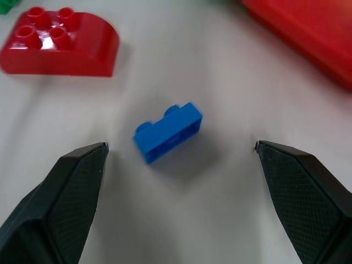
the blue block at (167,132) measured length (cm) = 3
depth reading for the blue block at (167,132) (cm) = 9
